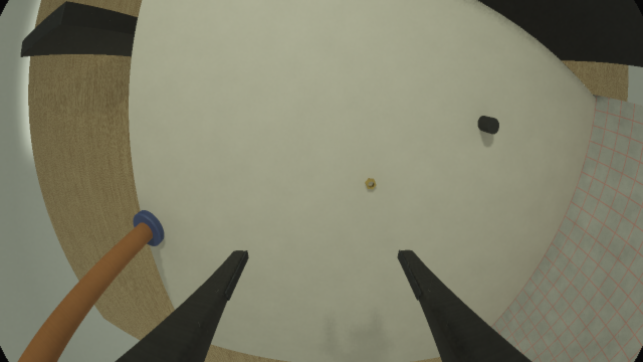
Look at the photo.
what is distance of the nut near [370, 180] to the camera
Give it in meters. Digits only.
0.359
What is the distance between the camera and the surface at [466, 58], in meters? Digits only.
0.286
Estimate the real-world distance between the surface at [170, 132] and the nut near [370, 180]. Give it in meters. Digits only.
0.367
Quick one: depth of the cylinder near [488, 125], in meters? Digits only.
0.296
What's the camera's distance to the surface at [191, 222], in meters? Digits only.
0.408
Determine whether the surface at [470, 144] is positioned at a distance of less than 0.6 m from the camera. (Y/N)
Y
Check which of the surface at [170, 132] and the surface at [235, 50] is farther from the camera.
surface at [170, 132]
